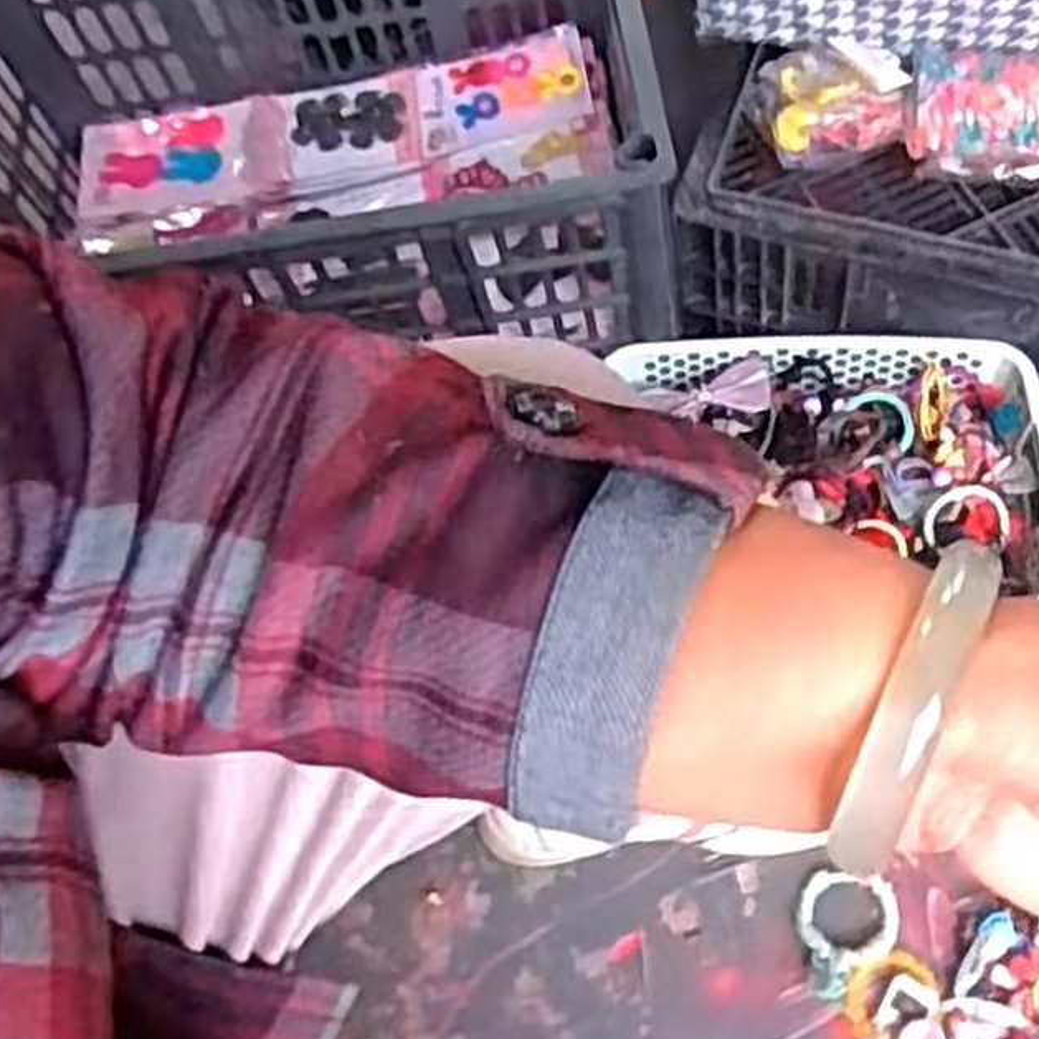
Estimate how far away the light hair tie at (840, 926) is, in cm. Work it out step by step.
Endpoints: (832, 869), (832, 1000)
Real size ≈ 7.7 cm
Size in the image = 1000 - 869 = 131 px
Focal length ≈ 1180 px
Distance = focal length · real size / size in the image = 1180 · 7.7 / 131 = 69.4 cm
